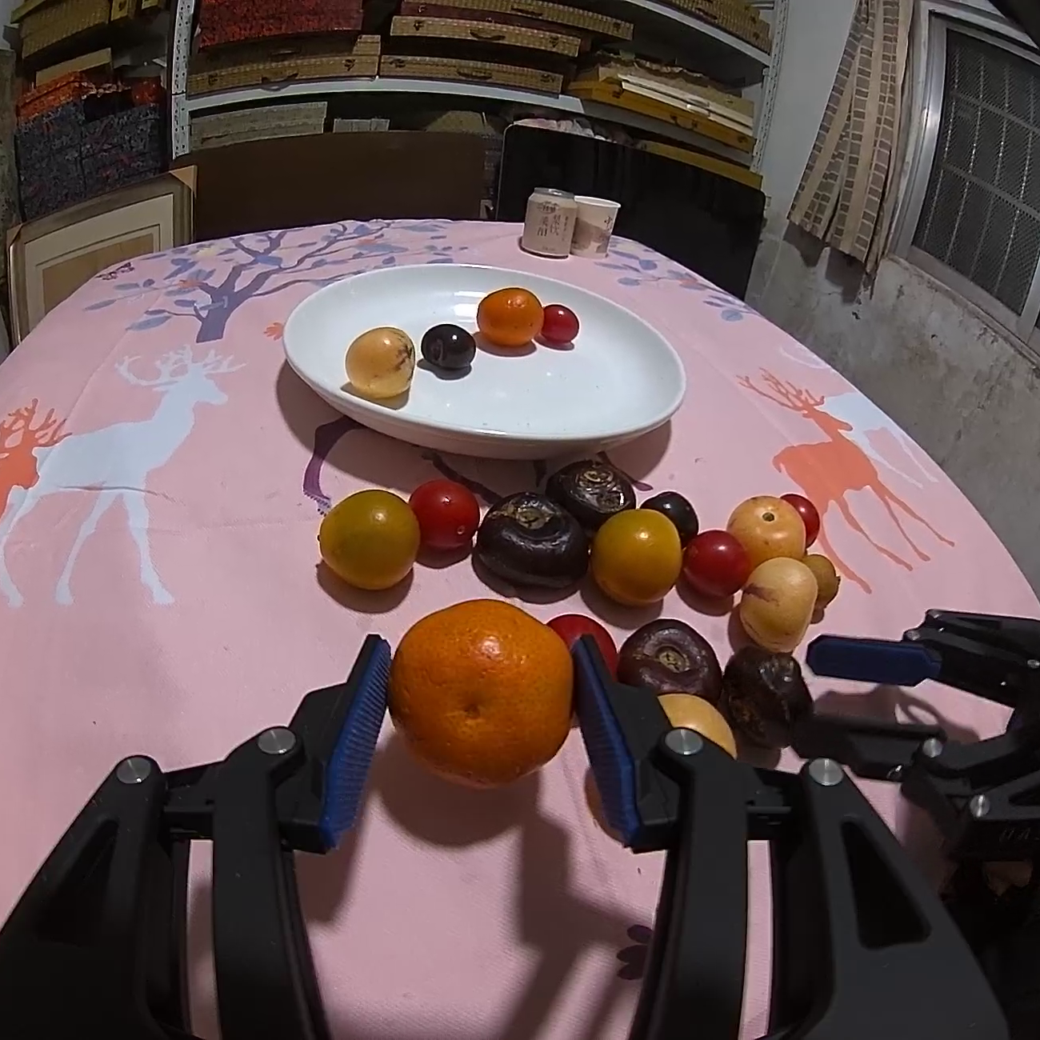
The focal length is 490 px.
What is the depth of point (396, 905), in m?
0.108
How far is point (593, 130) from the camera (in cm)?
117.5
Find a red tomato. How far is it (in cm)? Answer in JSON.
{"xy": [447, 510], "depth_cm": 19.5}
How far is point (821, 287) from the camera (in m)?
1.239
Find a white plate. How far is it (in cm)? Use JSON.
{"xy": [536, 402], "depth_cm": 28.9}
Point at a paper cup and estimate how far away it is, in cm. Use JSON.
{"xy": [594, 222], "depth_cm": 55.8}
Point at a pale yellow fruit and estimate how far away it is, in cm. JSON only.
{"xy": [381, 355], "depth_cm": 24.4}
